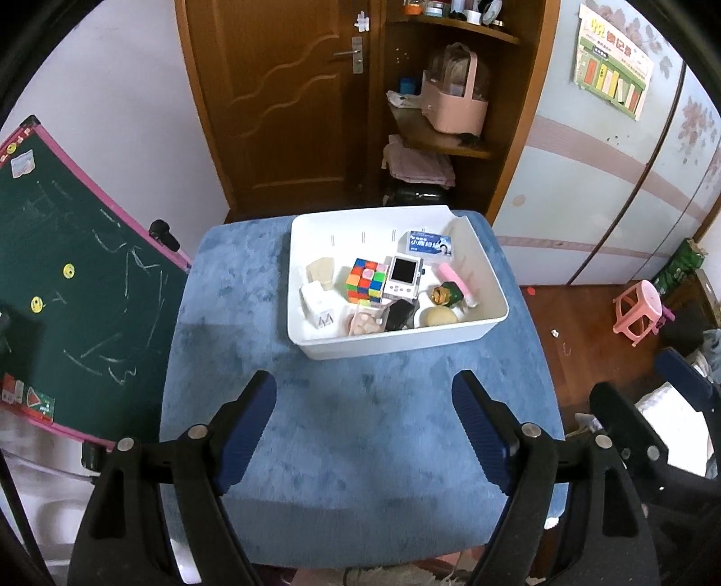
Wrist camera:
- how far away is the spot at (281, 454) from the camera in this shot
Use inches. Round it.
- 13 inches.
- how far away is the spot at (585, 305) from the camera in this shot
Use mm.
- 1247 millimetres.
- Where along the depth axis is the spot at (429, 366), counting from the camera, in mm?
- 405 millimetres.
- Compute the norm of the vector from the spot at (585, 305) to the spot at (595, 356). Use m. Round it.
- 0.33 metres.
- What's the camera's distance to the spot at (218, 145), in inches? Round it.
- 45 inches.
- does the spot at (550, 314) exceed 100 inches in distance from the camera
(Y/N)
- N.
